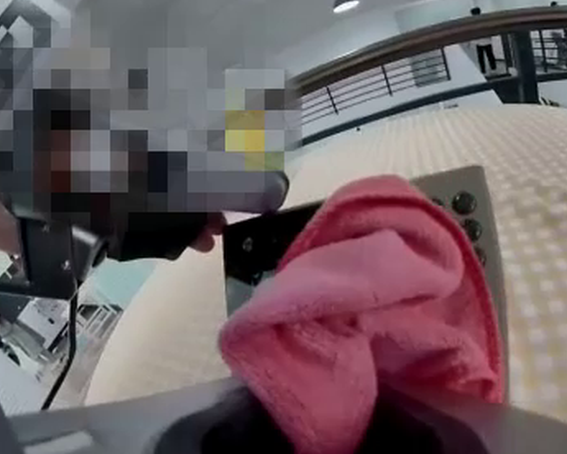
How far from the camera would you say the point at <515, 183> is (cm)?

I'd say 20.9 cm.

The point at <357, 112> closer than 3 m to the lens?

no

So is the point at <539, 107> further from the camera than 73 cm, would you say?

no

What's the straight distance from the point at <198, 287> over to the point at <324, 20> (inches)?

roughly 291.0 in

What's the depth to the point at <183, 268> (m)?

It's roughly 0.508 m from the lens.

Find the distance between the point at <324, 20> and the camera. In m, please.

5.332 m from the camera.

